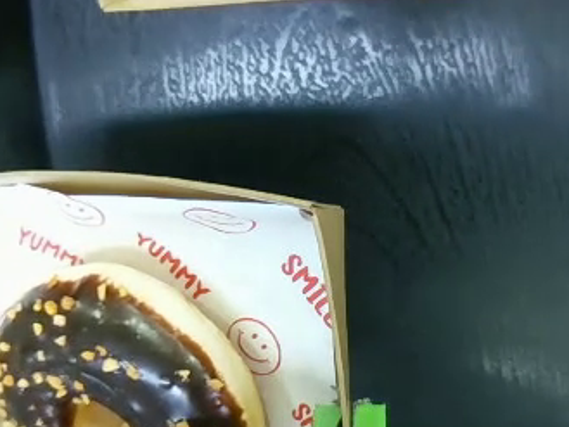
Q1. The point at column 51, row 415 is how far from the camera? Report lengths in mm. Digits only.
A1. 153

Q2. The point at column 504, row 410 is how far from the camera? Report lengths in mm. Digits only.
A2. 235

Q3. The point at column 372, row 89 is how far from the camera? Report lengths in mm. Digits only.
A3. 211

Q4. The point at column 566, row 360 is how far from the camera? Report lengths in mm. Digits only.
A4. 224

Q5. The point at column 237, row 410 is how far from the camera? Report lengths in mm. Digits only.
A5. 139

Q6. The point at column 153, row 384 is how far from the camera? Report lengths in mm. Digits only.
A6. 138

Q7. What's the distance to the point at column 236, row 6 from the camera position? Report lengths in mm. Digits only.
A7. 212

